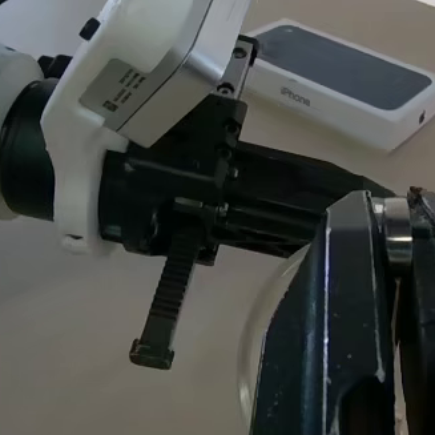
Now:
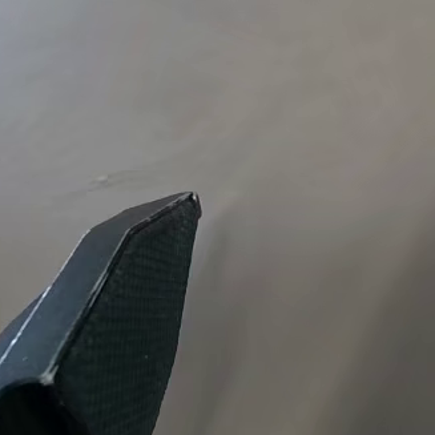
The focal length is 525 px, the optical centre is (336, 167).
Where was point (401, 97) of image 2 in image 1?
out of view
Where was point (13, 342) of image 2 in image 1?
on the gripper
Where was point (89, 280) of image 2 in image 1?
on the gripper
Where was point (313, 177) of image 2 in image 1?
out of view
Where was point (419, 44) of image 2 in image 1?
out of view
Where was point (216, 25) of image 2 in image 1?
out of view
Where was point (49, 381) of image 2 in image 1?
on the gripper
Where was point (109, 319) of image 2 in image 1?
on the gripper
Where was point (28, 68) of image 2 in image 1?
out of view
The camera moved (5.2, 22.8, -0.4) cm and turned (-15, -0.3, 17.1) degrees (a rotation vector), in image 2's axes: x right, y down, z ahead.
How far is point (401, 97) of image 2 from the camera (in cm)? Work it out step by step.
In image 1: out of view, so can't triangulate
Estimated depth: about 13.3 cm
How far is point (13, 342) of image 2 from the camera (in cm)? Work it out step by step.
In image 1: it moves with the camera, so can't triangulate
Estimated depth: about 5.8 cm
